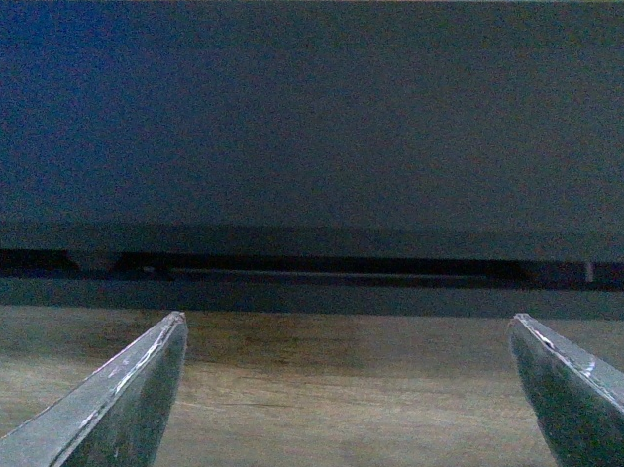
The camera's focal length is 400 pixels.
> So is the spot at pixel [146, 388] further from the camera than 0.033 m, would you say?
yes
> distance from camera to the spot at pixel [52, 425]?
0.063 m
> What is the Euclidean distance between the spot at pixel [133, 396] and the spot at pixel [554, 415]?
0.088 m
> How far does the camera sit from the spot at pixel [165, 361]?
0.088 m
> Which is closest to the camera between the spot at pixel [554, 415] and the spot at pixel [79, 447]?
the spot at pixel [79, 447]
